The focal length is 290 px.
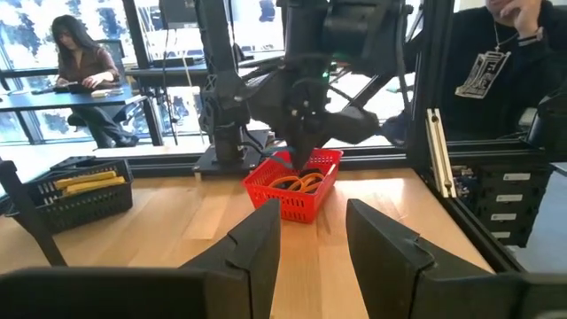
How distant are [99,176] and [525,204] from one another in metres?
0.740

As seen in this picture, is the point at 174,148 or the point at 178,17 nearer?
the point at 174,148

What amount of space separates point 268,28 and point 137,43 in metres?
1.616

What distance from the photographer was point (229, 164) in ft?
1.793

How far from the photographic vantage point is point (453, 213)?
15.98 inches

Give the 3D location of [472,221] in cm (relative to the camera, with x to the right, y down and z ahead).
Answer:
(25.0, 8.0, 38.2)

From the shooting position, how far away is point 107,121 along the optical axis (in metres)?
2.198

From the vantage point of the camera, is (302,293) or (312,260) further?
(312,260)

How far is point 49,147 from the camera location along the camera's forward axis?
3185 millimetres

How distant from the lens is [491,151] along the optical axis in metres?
0.526

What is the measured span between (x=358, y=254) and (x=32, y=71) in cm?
399.0

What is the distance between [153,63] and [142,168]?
2.512 feet

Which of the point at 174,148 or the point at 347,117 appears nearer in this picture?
the point at 347,117

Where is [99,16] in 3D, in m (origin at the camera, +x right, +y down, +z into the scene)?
(-1.758, -1.376, 2.674)

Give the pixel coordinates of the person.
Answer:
[84,75]

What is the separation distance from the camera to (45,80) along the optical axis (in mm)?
2953

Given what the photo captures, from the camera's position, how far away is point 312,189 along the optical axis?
1.417 ft

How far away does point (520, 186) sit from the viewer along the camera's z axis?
1.702 ft
